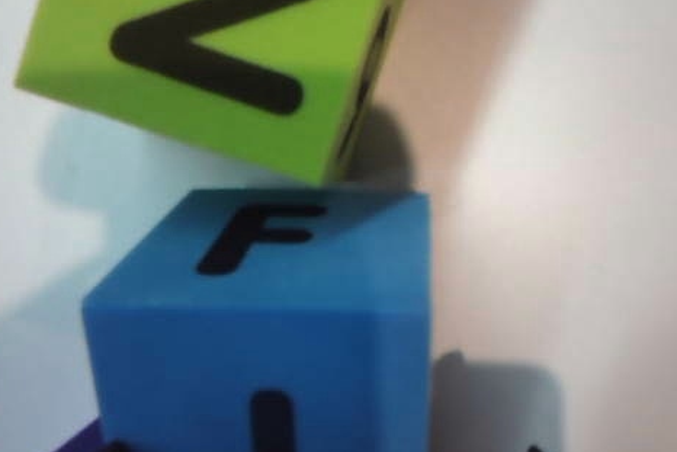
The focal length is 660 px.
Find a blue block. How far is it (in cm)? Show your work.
Pixel: (260, 332)
Edges: (93, 372), (427, 372)
Span in the image = 427 - 93 = 334 px
Actual span: about 5.0 cm
Depth = focal length * actual span / span in the image = 660 * 5.0 / 334 = 9.9 cm
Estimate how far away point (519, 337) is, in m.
0.156
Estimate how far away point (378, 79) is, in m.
0.151
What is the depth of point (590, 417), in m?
0.157
